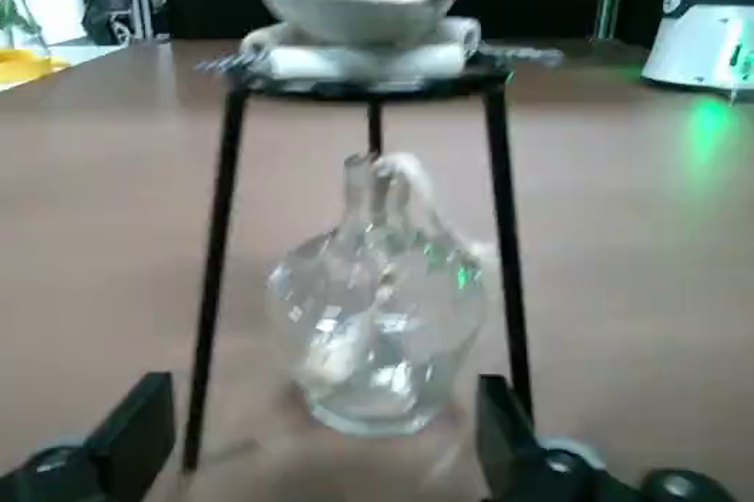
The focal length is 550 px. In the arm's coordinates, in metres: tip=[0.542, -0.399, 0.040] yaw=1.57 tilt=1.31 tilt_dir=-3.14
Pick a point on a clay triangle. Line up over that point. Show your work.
Clay triangle: pixel (448, 57)
Going straight down, the gripper lands at: (334, 490)
Error right in the picture: about 0.032 m
Error up in the picture: about 0.016 m
Picture right, in the arm's axes = (cos(yaw), sin(yaw)) = (cos(1.57), sin(1.57)) = (0.001, 1.000)
Picture up, in the arm's axes = (-sin(yaw), cos(yaw)) = (-1.000, 0.001)
Move = error right * picture right + error up * picture up = 0.032 * (0.001, 1.000) + 0.016 * (-1.000, 0.001) = (-0.016, 0.032) m
New position = tip + move = (0.542, -0.399) + (-0.016, 0.032) = (0.526, -0.367) m
Distance to move = sqrt((-0.016)^2 + 0.032^2) = 0.036 m
Already lined up (within 0.02 m)? 0.036 >= 0.02, so no
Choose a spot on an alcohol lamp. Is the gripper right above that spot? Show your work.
Alcohol lamp: pixel (379, 320)
Going straight down, the gripper lands at: (334, 490)
Error right in the picture: about 0.014 m
Error up in the picture: about 0.023 m
Picture right, in the arm's axes = (cos(yaw), sin(yaw)) = (cos(1.57), sin(1.57)) = (0.001, 1.000)
Picture up, in the arm's axes = (-sin(yaw), cos(yaw)) = (-1.000, 0.001)
Move = error right * picture right + error up * picture up = 0.014 * (0.001, 1.000) + 0.023 * (-1.000, 0.001) = (-0.023, 0.014) m
New position = tip + move = (0.542, -0.399) + (-0.023, 0.014) = (0.519, -0.385) m
Distance to move = sqrt((-0.023)^2 + 0.014^2) = 0.027 m
Lined up (within 0.02 m)? 0.027 >= 0.02, so no
